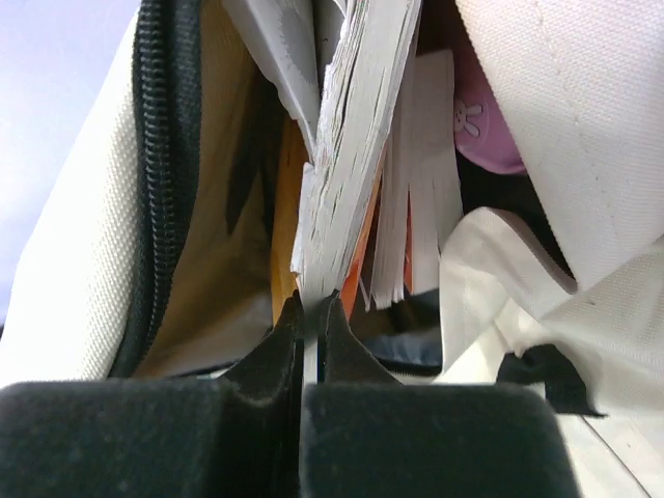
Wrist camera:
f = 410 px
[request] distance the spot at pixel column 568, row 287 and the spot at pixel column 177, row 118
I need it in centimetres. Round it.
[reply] Close to 16 centimetres.
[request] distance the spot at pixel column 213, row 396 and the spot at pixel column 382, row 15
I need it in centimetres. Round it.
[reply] Close to 10 centimetres.
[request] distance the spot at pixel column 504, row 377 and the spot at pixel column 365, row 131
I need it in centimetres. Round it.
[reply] Close to 16 centimetres.
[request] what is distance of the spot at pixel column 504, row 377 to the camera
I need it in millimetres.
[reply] I'd say 215 millimetres.
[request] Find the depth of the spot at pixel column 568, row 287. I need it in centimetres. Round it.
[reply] Depth: 16 centimetres.
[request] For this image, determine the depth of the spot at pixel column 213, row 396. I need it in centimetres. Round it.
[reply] Roughly 4 centimetres from the viewpoint.
